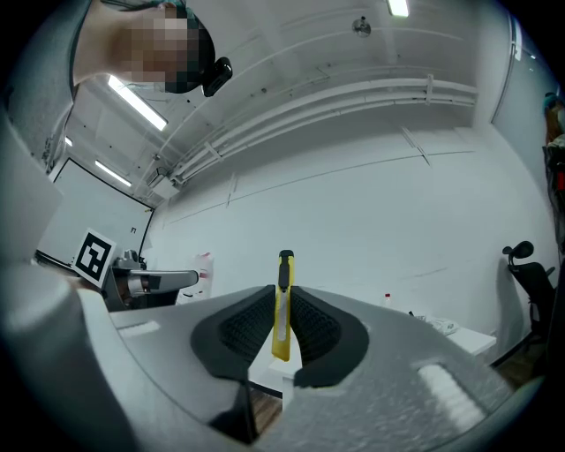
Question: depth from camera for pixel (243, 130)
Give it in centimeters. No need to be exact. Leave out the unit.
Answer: 134

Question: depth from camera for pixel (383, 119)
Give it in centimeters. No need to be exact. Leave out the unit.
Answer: 122

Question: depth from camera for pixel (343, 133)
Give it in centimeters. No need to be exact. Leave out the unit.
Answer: 139

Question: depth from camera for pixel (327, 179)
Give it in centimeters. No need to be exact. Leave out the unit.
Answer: 122

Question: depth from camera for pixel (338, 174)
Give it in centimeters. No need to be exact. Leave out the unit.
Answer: 119

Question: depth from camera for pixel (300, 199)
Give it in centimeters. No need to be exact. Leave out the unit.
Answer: 127

